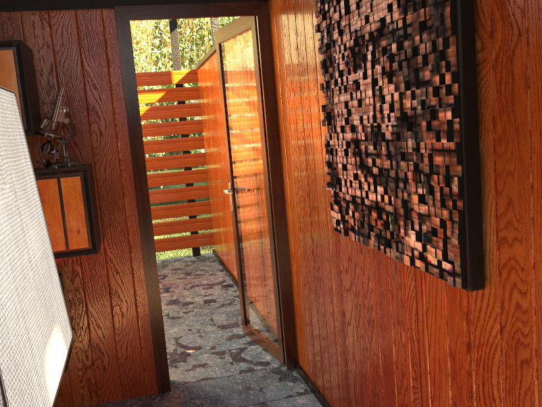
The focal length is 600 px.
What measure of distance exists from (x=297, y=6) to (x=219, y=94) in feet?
7.99

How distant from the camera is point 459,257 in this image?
4.35 feet

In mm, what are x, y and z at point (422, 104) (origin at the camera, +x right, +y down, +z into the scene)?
(361, -236, 1423)

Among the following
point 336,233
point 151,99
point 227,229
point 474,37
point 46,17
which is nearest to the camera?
point 474,37

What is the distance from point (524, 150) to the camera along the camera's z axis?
1.16m

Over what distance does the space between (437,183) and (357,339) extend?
1.04 m

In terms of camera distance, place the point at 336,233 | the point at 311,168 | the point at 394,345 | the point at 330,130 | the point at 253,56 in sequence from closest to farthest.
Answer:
1. the point at 394,345
2. the point at 330,130
3. the point at 336,233
4. the point at 311,168
5. the point at 253,56

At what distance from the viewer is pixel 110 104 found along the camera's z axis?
2889 millimetres

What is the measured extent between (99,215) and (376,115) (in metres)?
1.69

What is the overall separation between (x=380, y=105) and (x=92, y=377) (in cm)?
213

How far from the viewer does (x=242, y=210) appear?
3.63 metres

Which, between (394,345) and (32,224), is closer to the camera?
(32,224)

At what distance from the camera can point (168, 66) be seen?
10.2 m

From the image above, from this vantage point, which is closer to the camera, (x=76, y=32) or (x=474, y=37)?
(x=474, y=37)

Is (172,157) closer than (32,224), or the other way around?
(32,224)

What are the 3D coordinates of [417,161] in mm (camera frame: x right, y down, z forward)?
(358, -101, 1452)

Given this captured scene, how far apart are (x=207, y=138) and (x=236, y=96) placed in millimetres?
2501

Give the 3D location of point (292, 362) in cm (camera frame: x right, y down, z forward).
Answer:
(12, 86, 324)

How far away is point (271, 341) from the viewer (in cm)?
346

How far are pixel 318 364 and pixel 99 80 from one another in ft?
5.58

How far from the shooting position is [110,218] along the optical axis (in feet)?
9.66

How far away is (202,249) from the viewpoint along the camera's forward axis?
30.5 ft

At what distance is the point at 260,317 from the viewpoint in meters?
3.58
